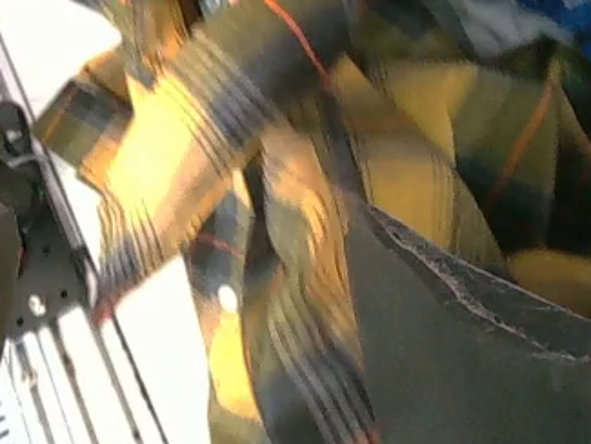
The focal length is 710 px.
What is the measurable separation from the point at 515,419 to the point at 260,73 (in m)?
0.148

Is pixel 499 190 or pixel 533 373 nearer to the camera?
pixel 533 373

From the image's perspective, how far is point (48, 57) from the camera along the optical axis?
0.602m

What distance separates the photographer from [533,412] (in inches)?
3.05

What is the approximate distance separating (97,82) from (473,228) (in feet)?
1.020

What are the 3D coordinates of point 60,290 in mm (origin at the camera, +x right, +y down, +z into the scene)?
(-175, 51, 521)

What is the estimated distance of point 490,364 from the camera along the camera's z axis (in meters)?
0.087

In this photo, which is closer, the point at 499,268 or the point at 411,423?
the point at 411,423

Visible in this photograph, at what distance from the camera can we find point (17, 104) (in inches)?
22.96

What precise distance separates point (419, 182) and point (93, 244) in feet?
0.918

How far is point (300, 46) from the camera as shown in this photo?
8.39 inches

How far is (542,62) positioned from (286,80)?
0.303 metres

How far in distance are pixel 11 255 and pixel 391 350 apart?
7.4 cm

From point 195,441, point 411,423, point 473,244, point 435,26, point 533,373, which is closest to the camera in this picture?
point 533,373

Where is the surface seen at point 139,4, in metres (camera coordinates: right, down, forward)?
(-0.066, -0.092, 0.287)

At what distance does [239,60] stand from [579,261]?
259 millimetres

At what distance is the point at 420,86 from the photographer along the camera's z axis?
38.6 cm

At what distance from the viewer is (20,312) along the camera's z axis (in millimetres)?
522

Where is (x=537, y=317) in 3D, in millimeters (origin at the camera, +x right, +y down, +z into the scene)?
(30, 11, 96)

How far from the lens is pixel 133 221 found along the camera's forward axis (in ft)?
0.754

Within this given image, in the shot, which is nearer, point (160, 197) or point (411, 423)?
point (411, 423)

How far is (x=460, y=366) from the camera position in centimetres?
9.5

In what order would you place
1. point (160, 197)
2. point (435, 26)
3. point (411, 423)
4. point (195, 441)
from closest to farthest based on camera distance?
point (411, 423) < point (160, 197) < point (435, 26) < point (195, 441)
